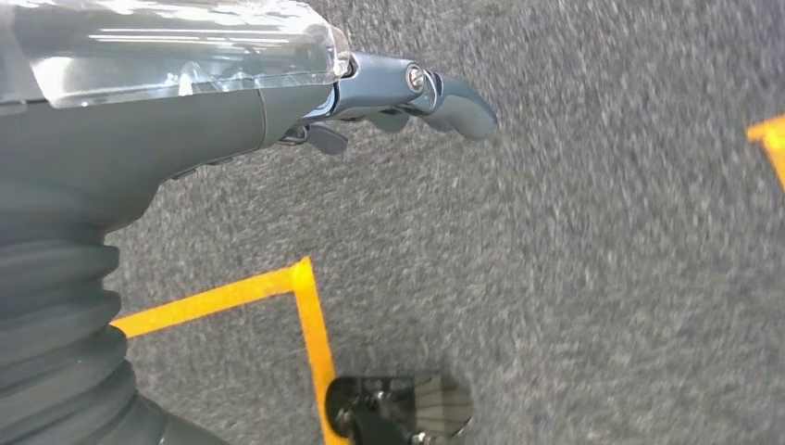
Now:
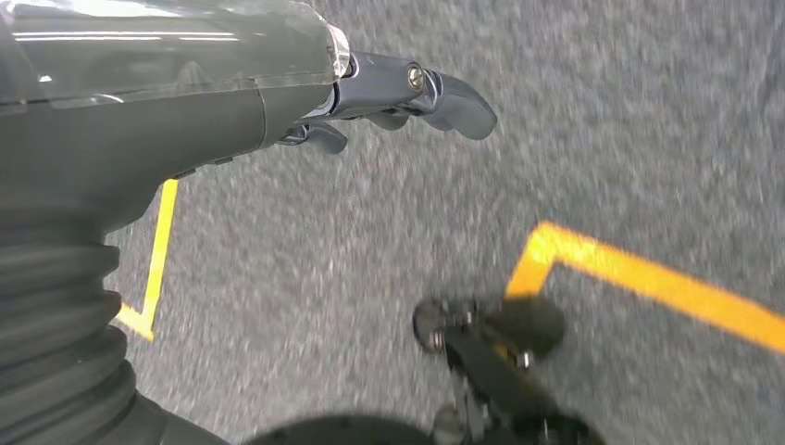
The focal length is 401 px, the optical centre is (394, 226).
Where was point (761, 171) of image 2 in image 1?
[649, 329]
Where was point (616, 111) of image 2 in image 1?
[539, 253]
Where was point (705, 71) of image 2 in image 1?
[611, 236]
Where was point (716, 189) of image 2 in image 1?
[614, 339]
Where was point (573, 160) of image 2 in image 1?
[498, 289]
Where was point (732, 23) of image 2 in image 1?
[632, 203]
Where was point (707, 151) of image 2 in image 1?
[609, 303]
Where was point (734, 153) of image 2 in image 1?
[629, 309]
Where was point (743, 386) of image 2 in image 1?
out of view
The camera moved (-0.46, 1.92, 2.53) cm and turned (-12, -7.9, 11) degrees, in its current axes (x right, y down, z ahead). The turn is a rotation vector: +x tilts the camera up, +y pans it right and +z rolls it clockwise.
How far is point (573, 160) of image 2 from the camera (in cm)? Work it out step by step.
In image 1: (498, 289)
Lens distortion: small
Corrected for the turn = (498, 289) rotated by (12, 7.9, -11) degrees = (561, 179)
Disparity in y = 179 - 160 = 19 px
Pixels from centre = 179 - 226 = -47 px
Depth = (focal length * move down - pixels from centre * move ahead) / disparity = (401 * 1.92 - (-47) * 2.53) / 19 = (769.92 - (-118.91)) / 19 = 888.83 / 19 = 46.8 cm
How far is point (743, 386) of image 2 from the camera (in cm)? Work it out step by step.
In image 1: out of view, so can't triangulate
Estimated depth ~ 44.0 cm
